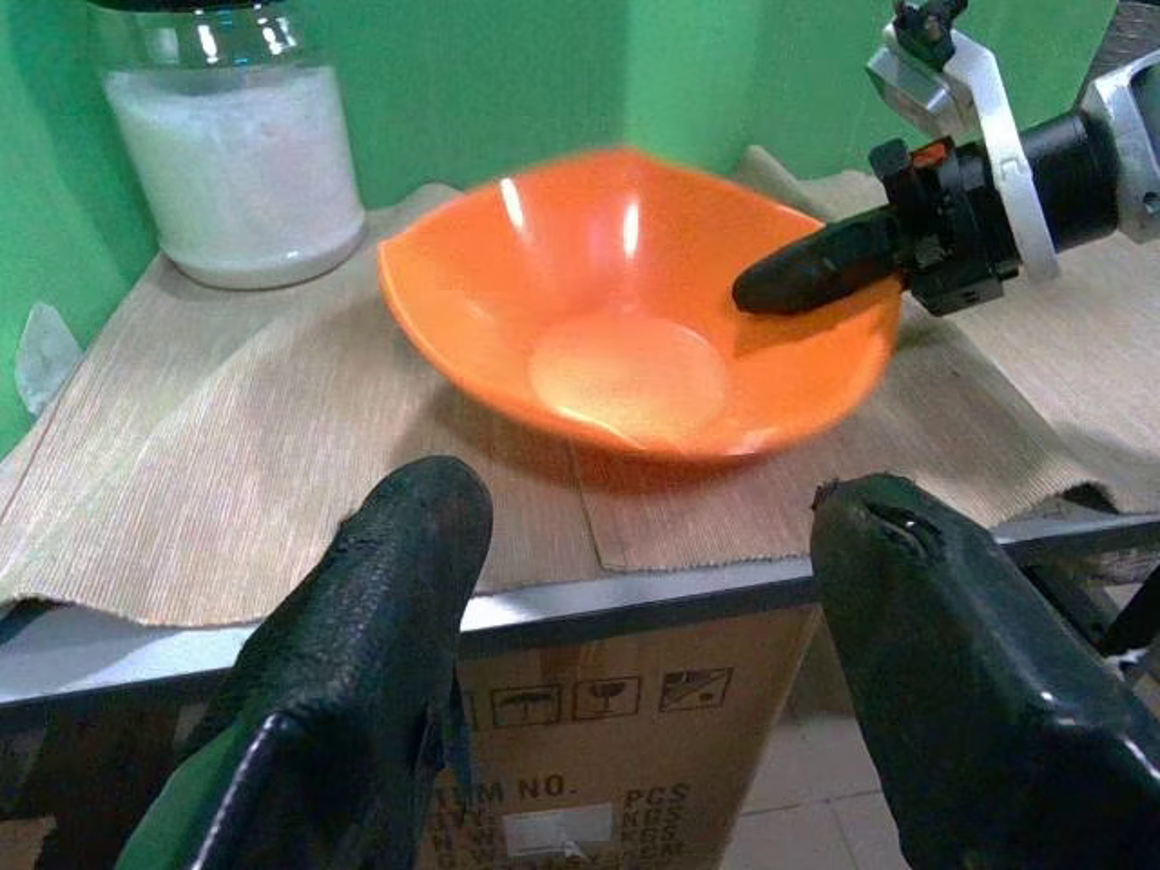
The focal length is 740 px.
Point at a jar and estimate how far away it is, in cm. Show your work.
Pixel: (220, 86)
Edges: (131, 154), (341, 112)
Apparent span = sqrt((341 - 131)^2 + (154 - 112)^2) = 214 px
Real span ≈ 10.2 cm
Depth = focal length * real span / apparent span = 740 * 10.2 / 214 = 35.3 cm
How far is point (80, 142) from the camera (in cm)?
34.8
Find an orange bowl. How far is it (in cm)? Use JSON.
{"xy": [566, 289], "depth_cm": 35.4}
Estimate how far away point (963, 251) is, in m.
0.257
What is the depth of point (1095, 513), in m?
0.268
